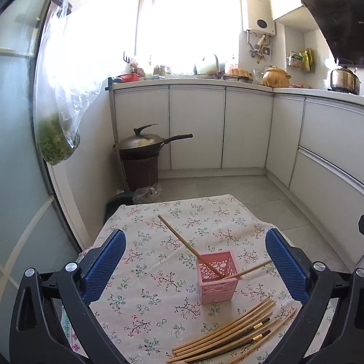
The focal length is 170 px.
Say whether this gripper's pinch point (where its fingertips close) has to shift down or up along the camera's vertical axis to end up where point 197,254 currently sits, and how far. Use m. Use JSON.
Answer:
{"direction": "down", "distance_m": 0.096}

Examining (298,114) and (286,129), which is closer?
(298,114)

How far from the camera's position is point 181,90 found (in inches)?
42.40

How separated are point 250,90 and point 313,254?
1.148 meters

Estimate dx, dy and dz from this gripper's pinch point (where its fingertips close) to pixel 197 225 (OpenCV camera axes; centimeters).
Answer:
(3.8, 9.8, 39.6)

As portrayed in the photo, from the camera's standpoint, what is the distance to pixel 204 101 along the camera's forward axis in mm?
1119

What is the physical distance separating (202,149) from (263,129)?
20.45 inches

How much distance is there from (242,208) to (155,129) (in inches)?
34.27

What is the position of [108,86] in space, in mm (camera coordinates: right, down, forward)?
(-379, -474, 712)

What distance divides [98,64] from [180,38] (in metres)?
1.167

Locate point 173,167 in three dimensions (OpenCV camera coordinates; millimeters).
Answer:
(-69, -115, 1351)

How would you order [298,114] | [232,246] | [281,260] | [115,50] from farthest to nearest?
1. [115,50]
2. [298,114]
3. [232,246]
4. [281,260]

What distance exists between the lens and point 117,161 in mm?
1164

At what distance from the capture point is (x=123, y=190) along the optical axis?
1226 mm

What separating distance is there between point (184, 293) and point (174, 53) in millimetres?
1925

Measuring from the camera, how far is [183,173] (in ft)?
4.546

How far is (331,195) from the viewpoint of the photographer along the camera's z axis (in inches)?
24.77

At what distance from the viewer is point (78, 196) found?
65.3 cm

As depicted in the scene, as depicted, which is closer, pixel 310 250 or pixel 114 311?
pixel 114 311

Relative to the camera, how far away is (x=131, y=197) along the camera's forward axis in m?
0.960

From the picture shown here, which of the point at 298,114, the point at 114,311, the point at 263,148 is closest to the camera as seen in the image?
the point at 114,311

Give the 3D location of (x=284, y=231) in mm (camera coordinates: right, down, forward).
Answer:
(561, 277, 809)

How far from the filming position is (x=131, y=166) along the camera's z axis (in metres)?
1.027

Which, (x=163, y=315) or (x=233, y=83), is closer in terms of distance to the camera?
(x=163, y=315)

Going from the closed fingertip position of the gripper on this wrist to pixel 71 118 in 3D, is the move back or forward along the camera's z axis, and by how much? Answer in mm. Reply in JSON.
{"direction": "forward", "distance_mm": 124}

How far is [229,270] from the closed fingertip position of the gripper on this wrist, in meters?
0.247

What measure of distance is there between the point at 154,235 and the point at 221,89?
106.6cm
